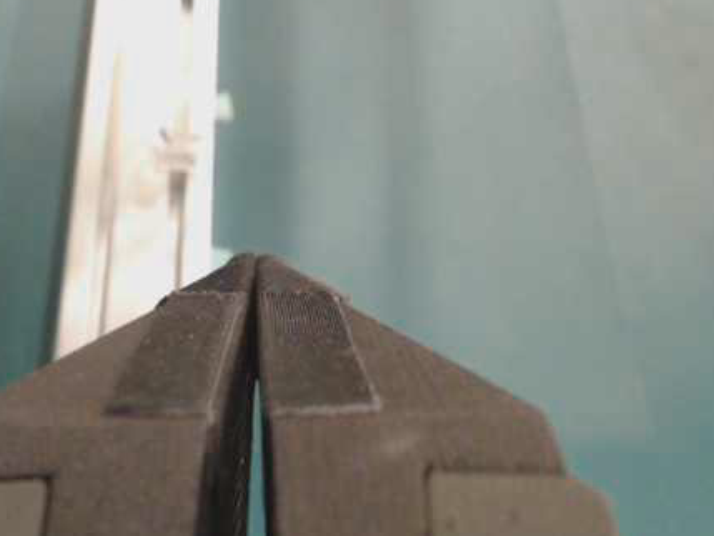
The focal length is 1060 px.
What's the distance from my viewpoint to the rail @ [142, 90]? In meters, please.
0.504 meters
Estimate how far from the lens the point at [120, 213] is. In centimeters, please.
46.8 centimeters
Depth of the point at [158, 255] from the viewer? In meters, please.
0.462 meters
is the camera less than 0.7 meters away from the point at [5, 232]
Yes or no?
Yes
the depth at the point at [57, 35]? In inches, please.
21.1 inches
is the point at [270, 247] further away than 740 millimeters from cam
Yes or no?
No
